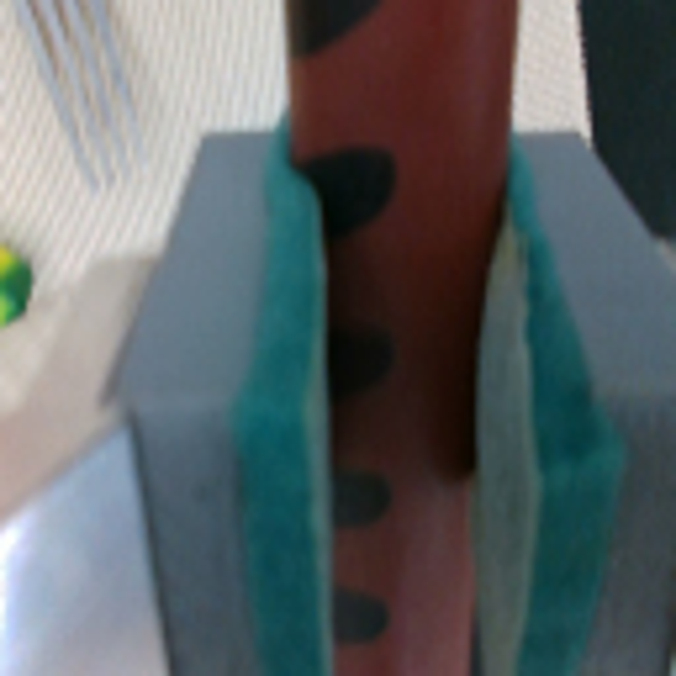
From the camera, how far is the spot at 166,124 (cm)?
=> Approximately 20.1cm.
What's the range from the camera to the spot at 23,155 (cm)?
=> Approximately 19.9cm.
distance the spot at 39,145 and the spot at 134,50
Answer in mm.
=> Approximately 37mm.
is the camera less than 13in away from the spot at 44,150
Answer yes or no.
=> Yes.
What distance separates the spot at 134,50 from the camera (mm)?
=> Approximately 194mm.
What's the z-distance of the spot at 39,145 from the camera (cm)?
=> Approximately 19.8cm.
